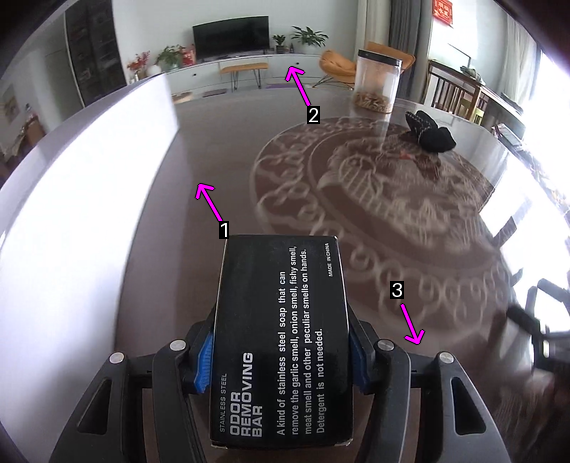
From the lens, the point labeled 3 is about 11.8 centimeters away.
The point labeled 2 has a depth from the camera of 193.4 centimeters.
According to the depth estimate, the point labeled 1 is 21.1 centimeters from the camera.
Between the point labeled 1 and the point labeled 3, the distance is 23.6 centimeters.
